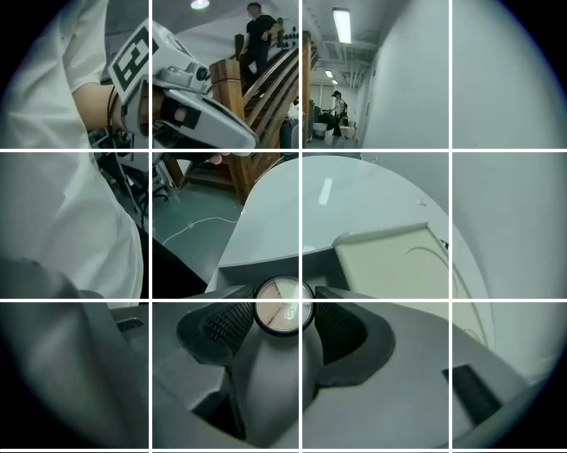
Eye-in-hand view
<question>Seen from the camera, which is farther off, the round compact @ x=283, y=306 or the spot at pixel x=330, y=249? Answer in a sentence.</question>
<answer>Ranking the round compact @ x=283, y=306 and the spot at pixel x=330, y=249 by depth, the farther comes out as the spot at pixel x=330, y=249.</answer>
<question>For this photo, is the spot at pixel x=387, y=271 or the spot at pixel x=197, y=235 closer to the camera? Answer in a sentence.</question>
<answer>Between the spot at pixel x=387, y=271 and the spot at pixel x=197, y=235, the one that comes first in depth is the spot at pixel x=387, y=271.</answer>
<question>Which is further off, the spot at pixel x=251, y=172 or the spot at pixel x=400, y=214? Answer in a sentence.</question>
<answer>Given the spot at pixel x=251, y=172 and the spot at pixel x=400, y=214, the farther one from the lens is the spot at pixel x=251, y=172.</answer>
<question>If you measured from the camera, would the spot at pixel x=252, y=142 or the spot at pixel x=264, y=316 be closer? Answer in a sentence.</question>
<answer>Between the spot at pixel x=264, y=316 and the spot at pixel x=252, y=142, the nearer to the camera turns out to be the spot at pixel x=264, y=316.</answer>
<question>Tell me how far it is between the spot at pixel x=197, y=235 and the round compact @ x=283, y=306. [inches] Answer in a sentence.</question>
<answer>distance from the spot at pixel x=197, y=235 to the round compact @ x=283, y=306 is roughly 57.0 in</answer>
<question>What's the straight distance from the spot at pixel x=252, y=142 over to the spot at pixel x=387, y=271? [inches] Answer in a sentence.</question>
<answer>The spot at pixel x=252, y=142 and the spot at pixel x=387, y=271 are 7.1 in apart.</answer>
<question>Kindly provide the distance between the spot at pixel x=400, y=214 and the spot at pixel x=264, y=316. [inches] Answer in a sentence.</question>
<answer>The distance of the spot at pixel x=400, y=214 from the spot at pixel x=264, y=316 is about 13.3 in.</answer>
